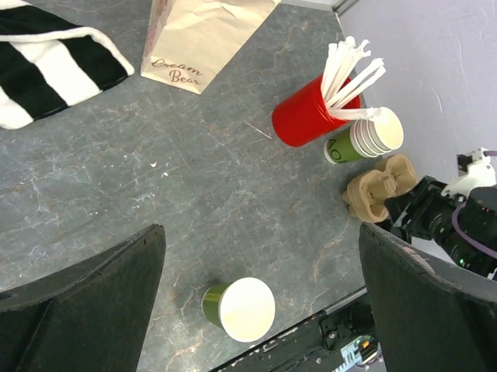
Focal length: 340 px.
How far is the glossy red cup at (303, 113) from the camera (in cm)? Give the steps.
Real span ≈ 9.8 cm
Edges: (293, 94), (317, 137)
Span in pixels = sqrt((317 - 293)^2 + (137 - 94)^2) = 49 px
Depth = focal length * real span / span in pixels = 340 * 9.8 / 49 = 68.0 cm
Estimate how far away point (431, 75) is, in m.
0.800
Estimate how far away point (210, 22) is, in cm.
45.8
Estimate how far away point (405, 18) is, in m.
0.821
